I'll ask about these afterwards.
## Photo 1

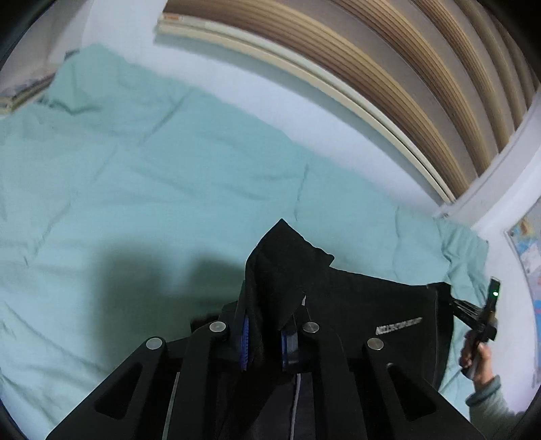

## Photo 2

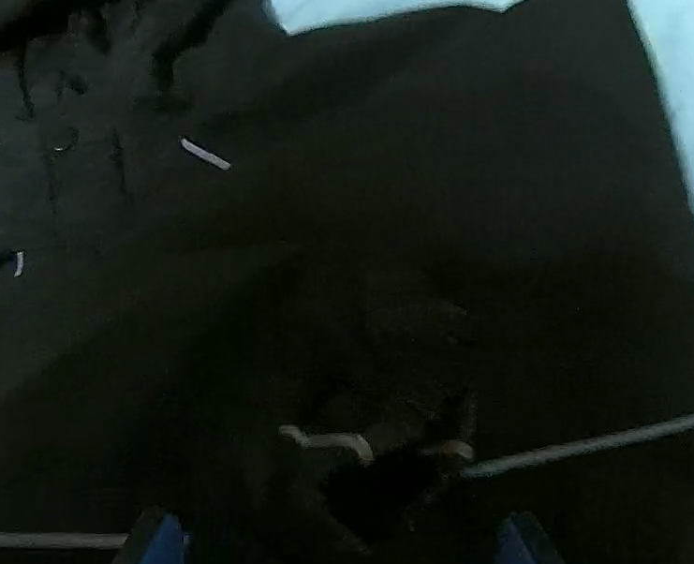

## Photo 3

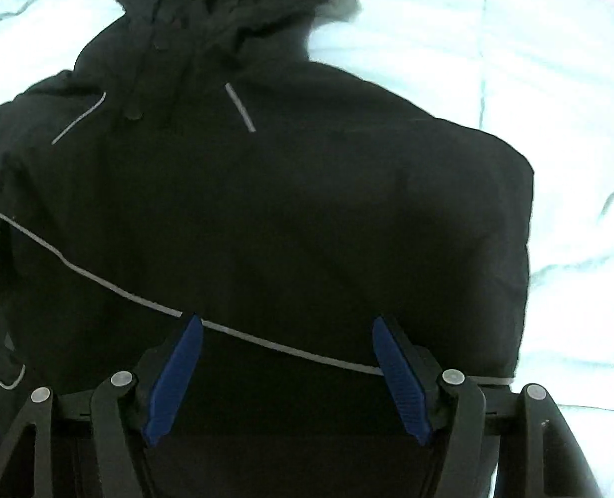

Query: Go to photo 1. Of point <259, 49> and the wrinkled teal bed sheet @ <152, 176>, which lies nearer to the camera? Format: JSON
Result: {"result": "wrinkled teal bed sheet @ <152, 176>"}
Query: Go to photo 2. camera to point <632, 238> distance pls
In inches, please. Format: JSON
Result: {"result_in": 6.3}
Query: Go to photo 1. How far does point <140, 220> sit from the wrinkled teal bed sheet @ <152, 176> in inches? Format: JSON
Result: {"result_in": 3.6}
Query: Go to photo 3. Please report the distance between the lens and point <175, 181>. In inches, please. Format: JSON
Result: {"result_in": 6.8}
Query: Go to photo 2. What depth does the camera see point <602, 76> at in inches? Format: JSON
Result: {"result_in": 7.1}
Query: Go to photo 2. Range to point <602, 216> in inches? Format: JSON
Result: {"result_in": 6.4}
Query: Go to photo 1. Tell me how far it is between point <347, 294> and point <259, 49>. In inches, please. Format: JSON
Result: {"result_in": 22.1}
